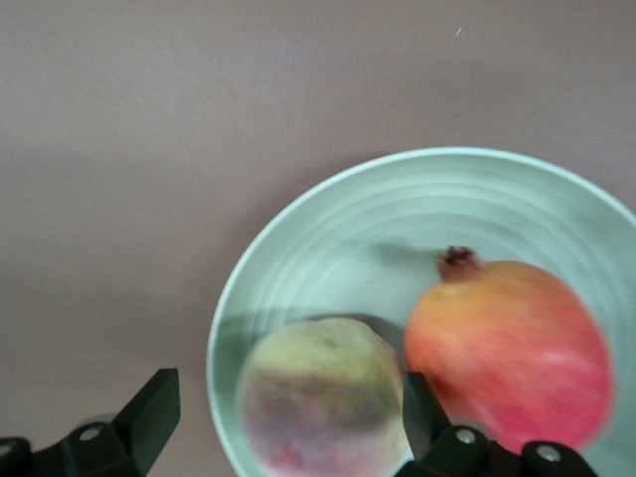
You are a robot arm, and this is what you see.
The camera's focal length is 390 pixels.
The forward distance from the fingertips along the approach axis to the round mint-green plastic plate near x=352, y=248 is 3.4 cm.
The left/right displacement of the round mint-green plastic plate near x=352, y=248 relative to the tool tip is 2.7 cm right.
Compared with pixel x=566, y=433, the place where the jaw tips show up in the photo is higher.
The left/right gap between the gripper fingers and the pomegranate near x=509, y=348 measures 7.6 cm right.
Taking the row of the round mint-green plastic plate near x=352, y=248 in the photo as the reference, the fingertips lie below it.
